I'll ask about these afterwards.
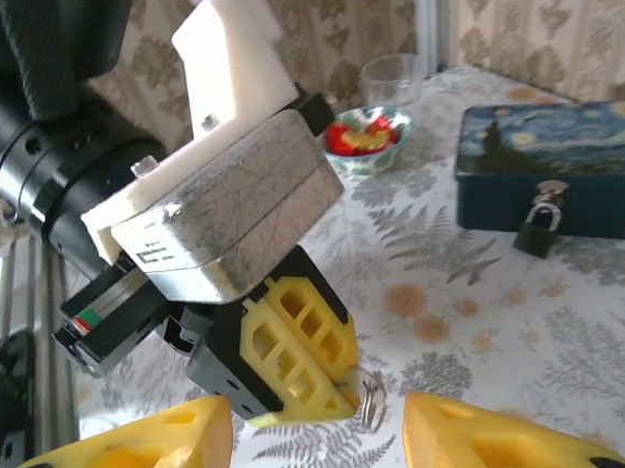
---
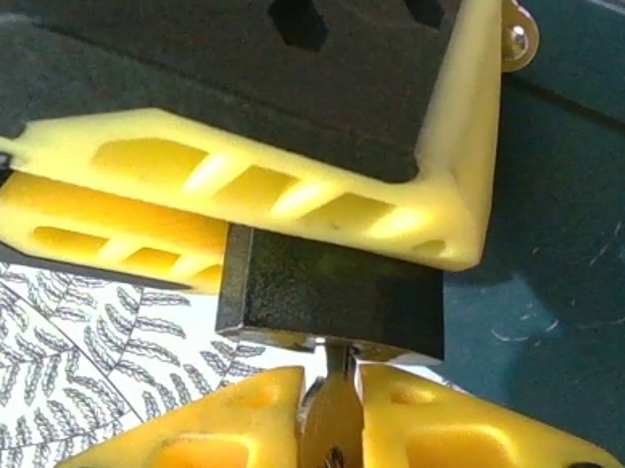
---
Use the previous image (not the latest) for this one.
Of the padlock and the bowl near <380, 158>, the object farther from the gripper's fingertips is the bowl.
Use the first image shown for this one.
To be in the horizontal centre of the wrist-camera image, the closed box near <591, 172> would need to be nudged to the left.
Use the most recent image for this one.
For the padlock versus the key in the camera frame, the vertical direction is up.
